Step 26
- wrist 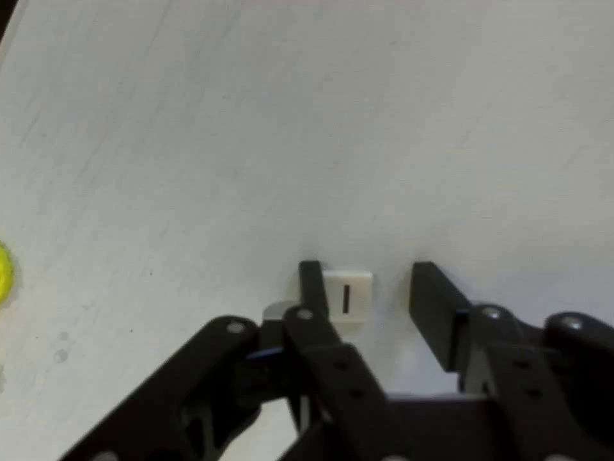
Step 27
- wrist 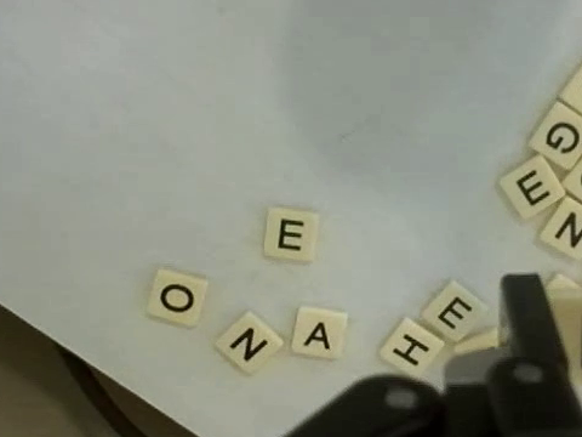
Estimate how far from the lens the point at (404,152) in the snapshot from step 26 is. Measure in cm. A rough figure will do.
16 centimeters
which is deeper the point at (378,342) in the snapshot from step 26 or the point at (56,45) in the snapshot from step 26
The point at (378,342) in the snapshot from step 26
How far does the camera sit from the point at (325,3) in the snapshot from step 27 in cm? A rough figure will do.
30 centimeters
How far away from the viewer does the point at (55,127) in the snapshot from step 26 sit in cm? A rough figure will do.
15 centimeters
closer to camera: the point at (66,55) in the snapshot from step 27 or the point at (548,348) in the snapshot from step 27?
The point at (548,348) in the snapshot from step 27
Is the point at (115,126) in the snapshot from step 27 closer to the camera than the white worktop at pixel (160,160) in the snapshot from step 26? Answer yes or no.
No
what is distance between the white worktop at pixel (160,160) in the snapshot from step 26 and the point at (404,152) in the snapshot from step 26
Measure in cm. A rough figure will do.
8 centimeters
